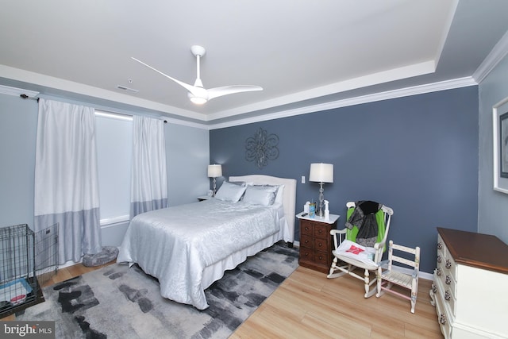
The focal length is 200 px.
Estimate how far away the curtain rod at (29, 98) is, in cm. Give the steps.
Opposite edges: (19, 95), (39, 100)
Actual span ≈ 27.1 cm
Span in the image = √((39 − 19)² + (100 − 95)²) = 21 px
Depth = focal length × actual span / span in the image = 200 × 27.1 / 21 = 258.1 cm
